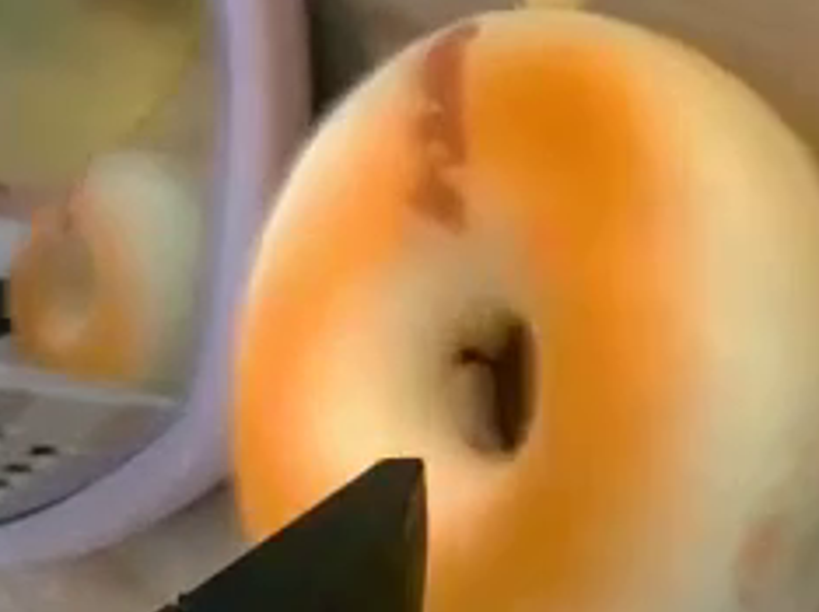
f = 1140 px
Q: Shifting my gaze from the doughnut at <106, 281> to the donut at <558, 312> in this shot, do my eyes move right or left?
A: Right
Q: If the doughnut at <106, 281> rolls and bumps the donut at <558, 312>, does the donut at <558, 312> get pushed right or left as the camera sees it?
A: Right
